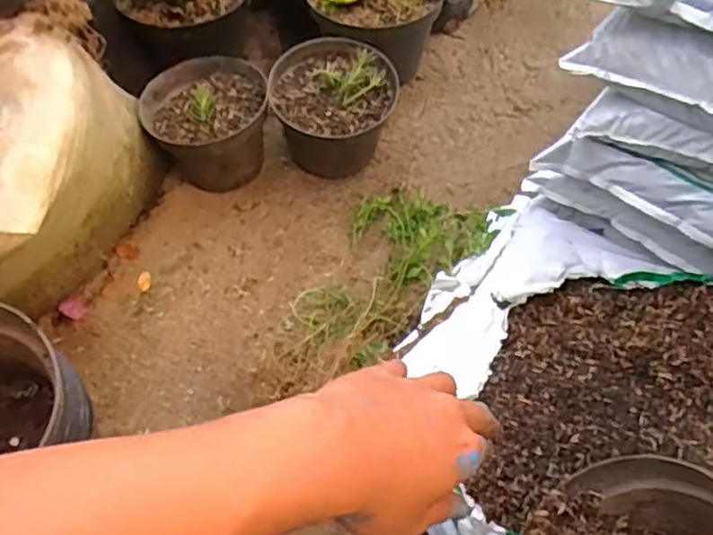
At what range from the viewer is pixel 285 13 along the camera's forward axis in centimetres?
104.7

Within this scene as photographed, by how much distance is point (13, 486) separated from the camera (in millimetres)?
230

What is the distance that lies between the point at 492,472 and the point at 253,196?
1.429 ft

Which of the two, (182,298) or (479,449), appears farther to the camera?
(182,298)

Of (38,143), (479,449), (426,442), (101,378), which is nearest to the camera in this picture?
(426,442)

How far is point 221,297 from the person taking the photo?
0.776 m

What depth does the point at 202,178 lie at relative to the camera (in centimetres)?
81.1

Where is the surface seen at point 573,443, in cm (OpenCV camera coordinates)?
(18.7, 15.2, 59.5)

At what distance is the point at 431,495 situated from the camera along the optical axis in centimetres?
35.1

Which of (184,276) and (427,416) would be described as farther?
(184,276)

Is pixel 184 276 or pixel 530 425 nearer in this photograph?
pixel 530 425

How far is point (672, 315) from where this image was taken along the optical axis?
0.654 meters

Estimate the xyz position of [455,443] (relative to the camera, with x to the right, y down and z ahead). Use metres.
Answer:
(0.053, 0.093, 0.365)

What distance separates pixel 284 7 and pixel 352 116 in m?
0.360

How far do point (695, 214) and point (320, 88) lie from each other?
417mm

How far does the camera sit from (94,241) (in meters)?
0.709

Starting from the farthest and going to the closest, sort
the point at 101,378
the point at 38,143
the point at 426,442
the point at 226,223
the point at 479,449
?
the point at 226,223 → the point at 101,378 → the point at 38,143 → the point at 479,449 → the point at 426,442

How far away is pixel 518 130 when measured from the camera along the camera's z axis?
0.891 metres

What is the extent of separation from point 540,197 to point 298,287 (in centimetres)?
29.8

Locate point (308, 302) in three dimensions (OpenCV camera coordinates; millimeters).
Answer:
(-52, 39, 751)

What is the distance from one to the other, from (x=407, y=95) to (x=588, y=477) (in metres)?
0.594

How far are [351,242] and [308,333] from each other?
0.479 feet

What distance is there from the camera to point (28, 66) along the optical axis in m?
0.621
